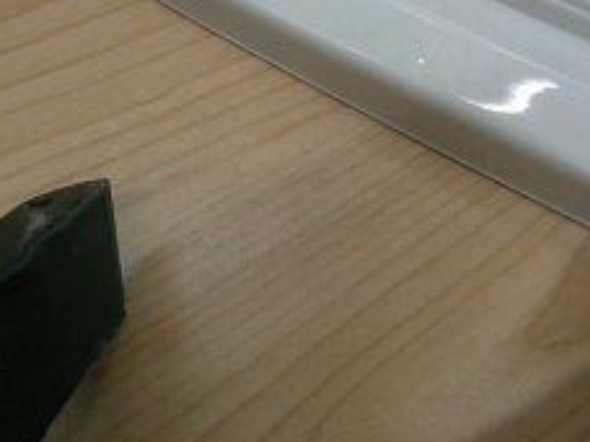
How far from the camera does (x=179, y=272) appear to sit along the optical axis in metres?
0.105

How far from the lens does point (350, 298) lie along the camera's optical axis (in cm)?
10.1

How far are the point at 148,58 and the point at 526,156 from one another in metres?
0.082

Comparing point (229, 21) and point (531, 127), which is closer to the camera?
point (531, 127)

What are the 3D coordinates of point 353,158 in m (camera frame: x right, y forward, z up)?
(0.012, 0.111, 0.012)

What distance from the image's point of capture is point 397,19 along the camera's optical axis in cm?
11.1

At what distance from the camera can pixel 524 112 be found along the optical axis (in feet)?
0.318

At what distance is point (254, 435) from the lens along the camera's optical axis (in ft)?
0.308

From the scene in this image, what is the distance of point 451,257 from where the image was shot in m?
0.102

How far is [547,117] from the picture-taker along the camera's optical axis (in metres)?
0.094

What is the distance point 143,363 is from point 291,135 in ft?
0.166

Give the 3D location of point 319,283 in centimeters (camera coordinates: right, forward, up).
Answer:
(0.5, 10.3, -1.1)

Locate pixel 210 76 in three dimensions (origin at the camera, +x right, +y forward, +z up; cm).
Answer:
(-1.8, 12.1, 3.1)

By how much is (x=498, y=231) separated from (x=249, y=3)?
0.226ft

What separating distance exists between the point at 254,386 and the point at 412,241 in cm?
3.8

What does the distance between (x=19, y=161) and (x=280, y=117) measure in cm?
5.3

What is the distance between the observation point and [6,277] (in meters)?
0.064

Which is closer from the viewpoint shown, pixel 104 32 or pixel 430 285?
pixel 430 285

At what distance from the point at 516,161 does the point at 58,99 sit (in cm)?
9.4

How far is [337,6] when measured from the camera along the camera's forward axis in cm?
11.4

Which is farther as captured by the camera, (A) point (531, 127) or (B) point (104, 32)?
(B) point (104, 32)
